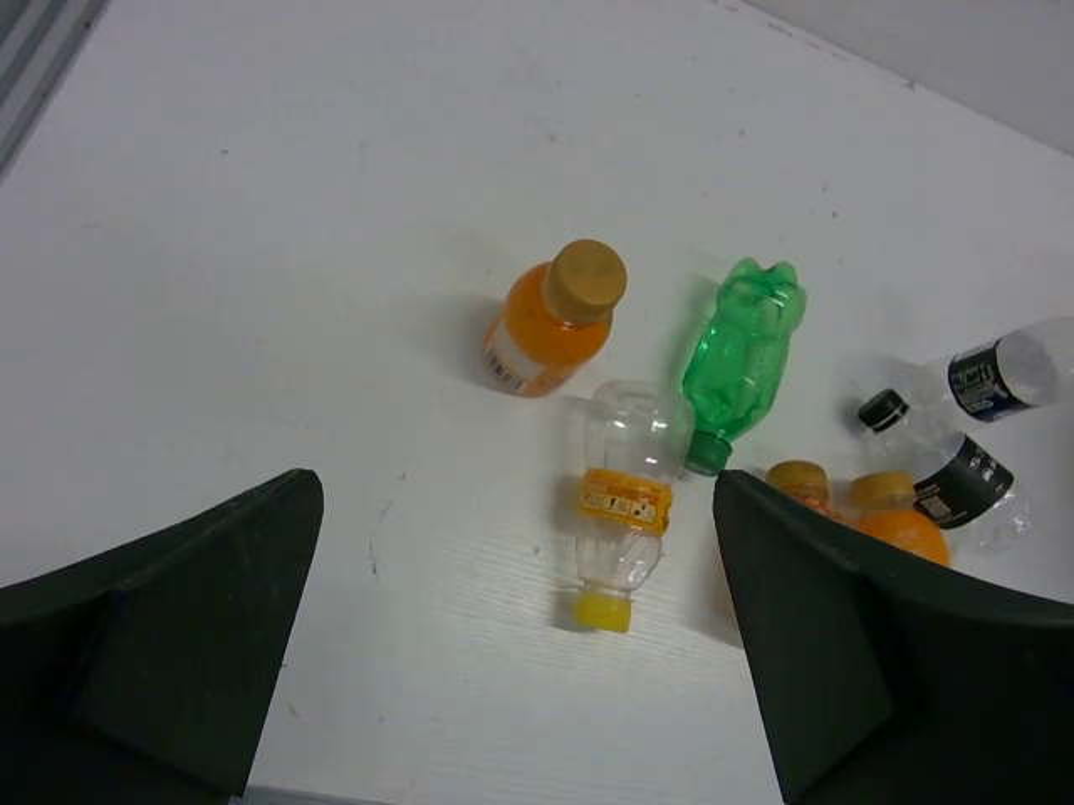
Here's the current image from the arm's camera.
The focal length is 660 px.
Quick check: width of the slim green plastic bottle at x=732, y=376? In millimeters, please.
about 59 millimeters
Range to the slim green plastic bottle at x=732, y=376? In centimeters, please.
about 43.0 centimeters
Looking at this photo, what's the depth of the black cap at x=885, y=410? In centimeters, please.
about 47.7 centimeters
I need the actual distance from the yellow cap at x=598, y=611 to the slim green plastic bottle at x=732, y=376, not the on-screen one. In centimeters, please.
about 17.5 centimeters
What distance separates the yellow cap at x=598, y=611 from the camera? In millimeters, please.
about 371 millimeters
